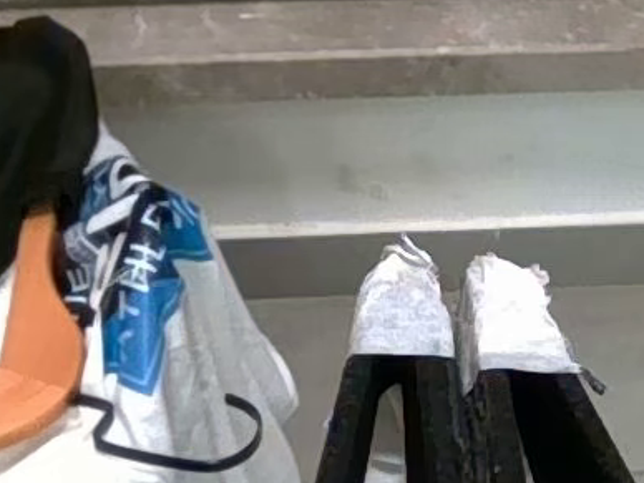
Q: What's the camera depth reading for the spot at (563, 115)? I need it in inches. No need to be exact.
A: 36 inches from the camera.
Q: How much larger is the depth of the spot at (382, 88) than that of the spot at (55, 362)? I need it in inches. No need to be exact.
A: Approximately 15 inches.
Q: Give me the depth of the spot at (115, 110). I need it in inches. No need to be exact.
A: That's 36 inches.
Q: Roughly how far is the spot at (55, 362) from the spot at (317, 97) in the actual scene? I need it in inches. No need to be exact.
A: It's about 17 inches.
